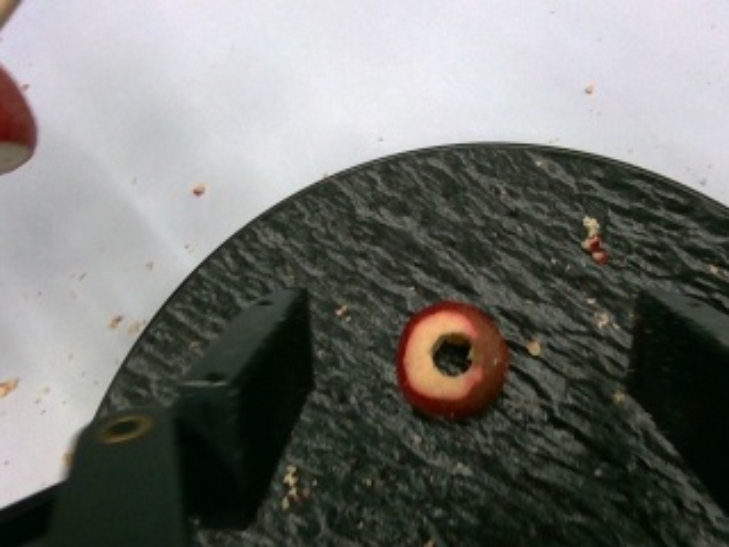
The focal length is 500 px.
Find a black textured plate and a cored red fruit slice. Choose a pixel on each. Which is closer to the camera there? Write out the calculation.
Black textured plate: at (459, 217), depth: about 14.3 cm
Cored red fruit slice: at (481, 377), depth: about 11.9 cm
Depths: 11.9 < 14.3
Answer: cored red fruit slice
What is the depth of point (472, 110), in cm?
17.6
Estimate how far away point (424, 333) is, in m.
0.124
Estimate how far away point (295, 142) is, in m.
0.183
